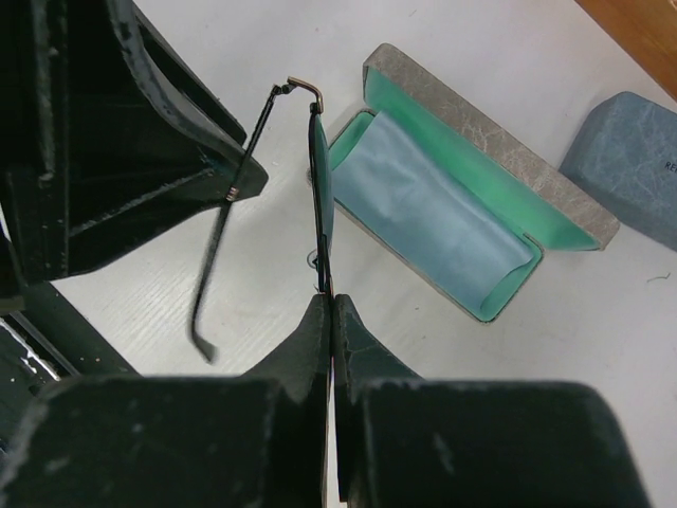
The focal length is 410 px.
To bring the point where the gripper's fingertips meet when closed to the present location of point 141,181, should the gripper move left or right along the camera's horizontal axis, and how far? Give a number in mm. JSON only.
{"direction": "left", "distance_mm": 56}

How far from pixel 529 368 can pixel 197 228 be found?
0.255m

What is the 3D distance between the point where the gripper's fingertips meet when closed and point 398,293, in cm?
14.9

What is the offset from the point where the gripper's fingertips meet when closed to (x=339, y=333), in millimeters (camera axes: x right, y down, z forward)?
(2, 3, -45)

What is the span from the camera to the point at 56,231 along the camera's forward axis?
0.098 m

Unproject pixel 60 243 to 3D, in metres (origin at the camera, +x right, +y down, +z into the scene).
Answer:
(-0.070, -0.003, 0.103)

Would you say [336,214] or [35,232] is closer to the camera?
[35,232]

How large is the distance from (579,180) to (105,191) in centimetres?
26.9

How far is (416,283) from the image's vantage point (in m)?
0.292

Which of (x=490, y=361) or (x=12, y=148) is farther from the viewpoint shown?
(x=490, y=361)

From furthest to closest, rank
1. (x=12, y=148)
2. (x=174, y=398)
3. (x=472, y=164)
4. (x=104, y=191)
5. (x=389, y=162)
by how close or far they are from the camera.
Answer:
1. (x=389, y=162)
2. (x=472, y=164)
3. (x=104, y=191)
4. (x=12, y=148)
5. (x=174, y=398)

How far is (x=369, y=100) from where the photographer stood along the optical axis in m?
0.263

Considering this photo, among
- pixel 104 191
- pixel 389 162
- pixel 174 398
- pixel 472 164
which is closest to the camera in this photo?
pixel 174 398

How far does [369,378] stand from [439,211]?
0.736 ft

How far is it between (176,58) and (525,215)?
0.682 feet

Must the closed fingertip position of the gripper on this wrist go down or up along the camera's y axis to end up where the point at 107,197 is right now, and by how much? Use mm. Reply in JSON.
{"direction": "up", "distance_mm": 33}

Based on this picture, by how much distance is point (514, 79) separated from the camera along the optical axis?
295 mm

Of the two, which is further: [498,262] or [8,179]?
[498,262]

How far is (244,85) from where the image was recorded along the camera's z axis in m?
0.299

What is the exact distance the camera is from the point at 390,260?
0.292 m

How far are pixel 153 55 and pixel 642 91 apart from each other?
32.9cm

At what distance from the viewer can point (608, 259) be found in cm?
28.9

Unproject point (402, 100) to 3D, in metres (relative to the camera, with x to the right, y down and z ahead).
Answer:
(0.035, -0.085, 0.224)

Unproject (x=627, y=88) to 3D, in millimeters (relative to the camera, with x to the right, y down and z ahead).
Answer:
(208, -120, 293)

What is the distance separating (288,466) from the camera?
0.148ft

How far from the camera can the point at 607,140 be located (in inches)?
10.16

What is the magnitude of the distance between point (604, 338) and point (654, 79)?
0.616ft
